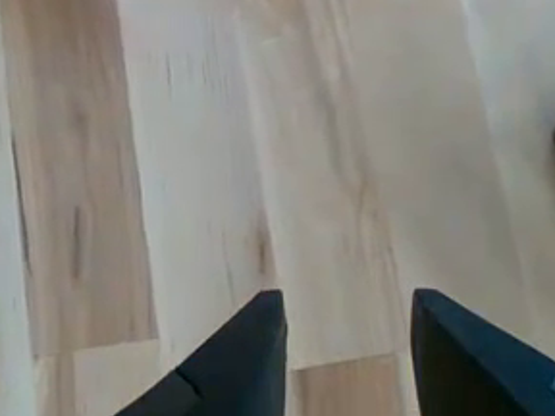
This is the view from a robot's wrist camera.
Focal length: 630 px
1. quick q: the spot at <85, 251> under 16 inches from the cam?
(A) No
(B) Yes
B
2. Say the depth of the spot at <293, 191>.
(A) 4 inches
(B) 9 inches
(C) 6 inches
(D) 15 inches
B
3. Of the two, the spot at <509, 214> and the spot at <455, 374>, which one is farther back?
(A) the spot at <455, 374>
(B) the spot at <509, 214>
B
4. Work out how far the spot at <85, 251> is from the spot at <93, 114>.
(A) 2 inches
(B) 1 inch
A
